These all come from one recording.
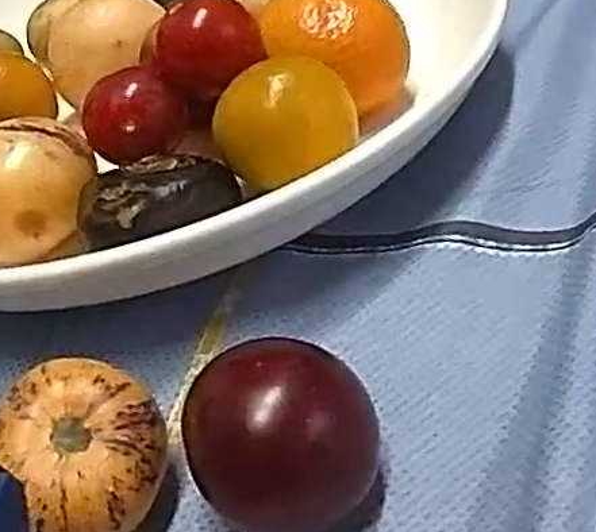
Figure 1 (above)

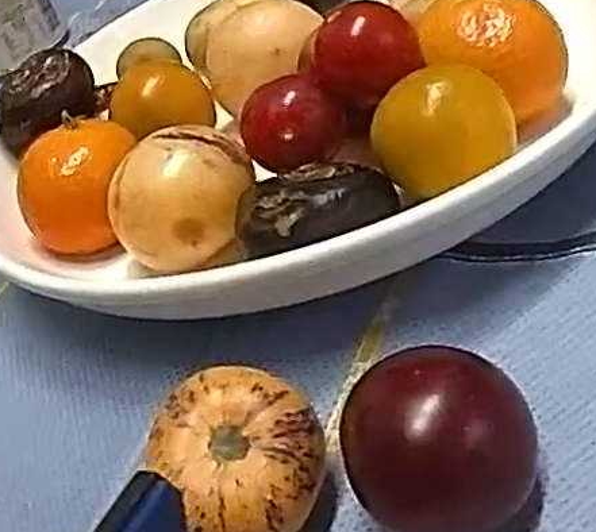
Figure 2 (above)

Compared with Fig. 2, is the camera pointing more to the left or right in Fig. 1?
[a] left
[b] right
b
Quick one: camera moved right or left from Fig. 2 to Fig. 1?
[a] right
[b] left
a
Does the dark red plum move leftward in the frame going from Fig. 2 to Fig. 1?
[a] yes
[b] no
a
